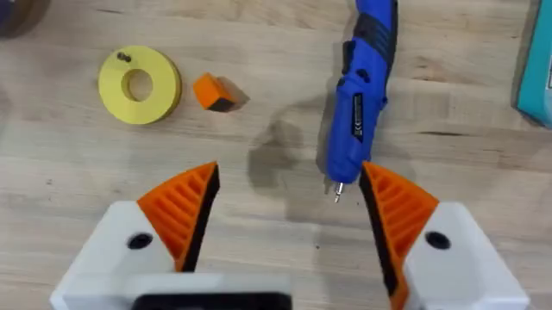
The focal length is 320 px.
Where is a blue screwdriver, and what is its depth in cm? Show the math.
Position in the image: (368, 51)
Edge pixels: (337, 96), (384, 104)
Apparent size = sqrt((384 - 337)**2 + (104 - 96)**2) = 48 px
Physical size ~ 5.1 cm
Distance from the camera = focal length * physical size / apparent size = 320 * 5.1 / 48 = 34.0 cm
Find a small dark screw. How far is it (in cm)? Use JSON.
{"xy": [123, 57], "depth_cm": 35.2}
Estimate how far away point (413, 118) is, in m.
0.369
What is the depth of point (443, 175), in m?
0.374
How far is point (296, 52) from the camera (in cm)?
36.6
